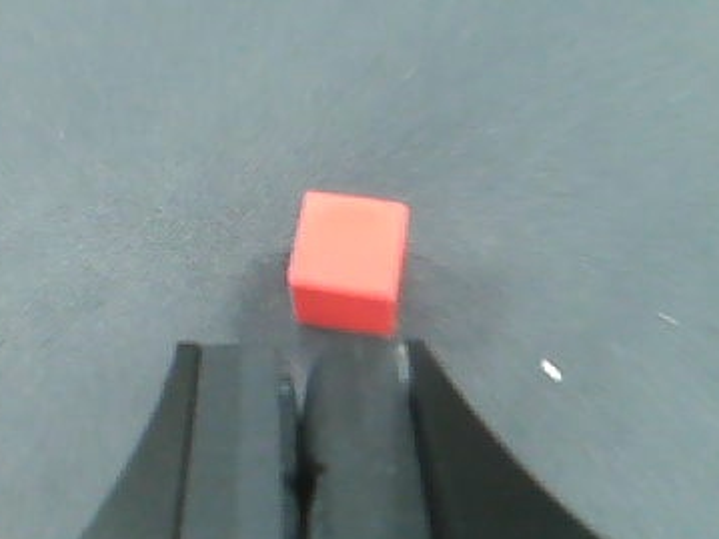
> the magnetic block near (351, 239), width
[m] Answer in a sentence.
A grasp on the magnetic block near (351, 239) requires a jaw opening of about 0.036 m.
